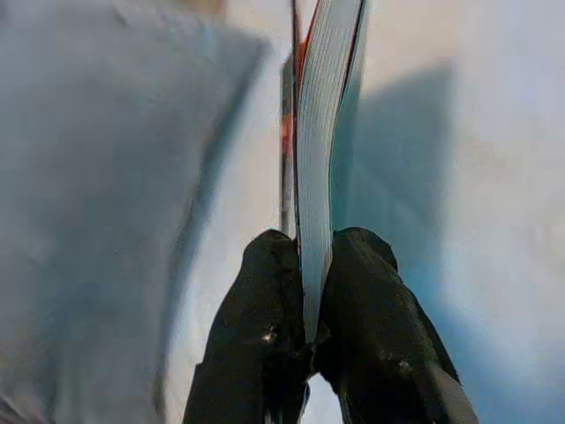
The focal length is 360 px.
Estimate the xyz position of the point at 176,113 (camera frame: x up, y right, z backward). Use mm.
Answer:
(89, -99, -330)

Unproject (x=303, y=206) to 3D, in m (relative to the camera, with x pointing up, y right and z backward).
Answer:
(0.001, 0.004, -0.077)

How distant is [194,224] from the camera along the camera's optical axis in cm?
32.9

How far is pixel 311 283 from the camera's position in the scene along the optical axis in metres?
0.072

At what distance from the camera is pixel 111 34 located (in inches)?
12.83

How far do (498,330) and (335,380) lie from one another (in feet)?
0.447

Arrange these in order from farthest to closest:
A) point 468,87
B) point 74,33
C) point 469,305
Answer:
point 74,33, point 468,87, point 469,305

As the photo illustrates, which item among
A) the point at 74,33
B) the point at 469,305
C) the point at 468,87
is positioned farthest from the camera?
the point at 74,33

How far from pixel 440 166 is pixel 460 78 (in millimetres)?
77

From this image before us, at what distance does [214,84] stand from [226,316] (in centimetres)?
33.7

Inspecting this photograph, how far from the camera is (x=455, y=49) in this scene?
26.8 cm

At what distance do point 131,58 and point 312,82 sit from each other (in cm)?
30.1

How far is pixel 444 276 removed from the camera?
0.624 feet

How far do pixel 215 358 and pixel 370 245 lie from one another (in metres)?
0.039

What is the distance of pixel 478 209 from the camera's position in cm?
19.9

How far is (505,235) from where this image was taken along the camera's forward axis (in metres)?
0.185

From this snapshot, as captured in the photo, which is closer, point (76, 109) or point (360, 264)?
point (360, 264)

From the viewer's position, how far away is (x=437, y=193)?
0.215 meters

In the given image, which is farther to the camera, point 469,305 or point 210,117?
point 210,117

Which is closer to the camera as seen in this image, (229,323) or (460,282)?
(229,323)

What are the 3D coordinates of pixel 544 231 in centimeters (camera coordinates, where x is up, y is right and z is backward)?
(-1.1, 13.0, -17.7)

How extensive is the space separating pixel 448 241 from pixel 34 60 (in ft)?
1.131

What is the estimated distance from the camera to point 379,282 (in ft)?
0.220
